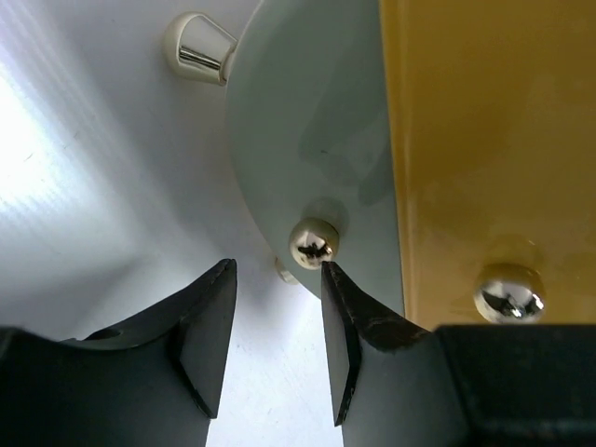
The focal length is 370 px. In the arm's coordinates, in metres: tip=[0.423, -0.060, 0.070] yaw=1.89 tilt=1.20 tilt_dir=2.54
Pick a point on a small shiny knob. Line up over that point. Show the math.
Small shiny knob: at (314, 242)
Where the gripper would land: (176, 248)
Error right in the image ≈ 0.015 m
Error up in the image ≈ 0.008 m
Image right, in the arm's axes = (cos(yaw), sin(yaw)) = (cos(1.89), sin(1.89)) = (-0.314, 0.949)
Image up, in the arm's axes = (-sin(yaw), cos(yaw)) = (-0.949, -0.314)
Move = error right * image right + error up * image up = 0.015 * (-0.314, 0.949) + 0.008 * (-0.949, -0.314) = (-0.012, 0.012) m
Goal = tip + move = (0.423, -0.060) + (-0.012, 0.012) = (0.411, -0.048) m
Length of the move = sqrt((-0.012)^2 + 0.012^2) = 0.017 m
Lined up before moving (within 0.02 m)? 0.017 < 0.02, so yes
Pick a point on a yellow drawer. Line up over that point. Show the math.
Yellow drawer: at (466, 131)
Where the gripper would land: (176, 248)
Error right in the image ≈ -0.013 m (measured in the arm's xy plane; from this camera angle, the point appears right of the landing spot)
Error up in the image ≈ 0.055 m
Image right, in the arm's axes = (cos(yaw), sin(yaw)) = (cos(1.89), sin(1.89)) = (-0.314, 0.949)
Image up, in the arm's axes = (-sin(yaw), cos(yaw)) = (-0.949, -0.314)
Move = error right * image right + error up * image up = -0.013 * (-0.314, 0.949) + 0.055 * (-0.949, -0.314) = (-0.048, -0.030) m
Goal = tip + move = (0.423, -0.060) + (-0.048, -0.030) = (0.375, -0.090) m
Length of the move = sqrt((-0.048)^2 + (-0.030)^2) = 0.057 m
Lined up before moving (within 0.02 m)? 0.057 >= 0.02, so no
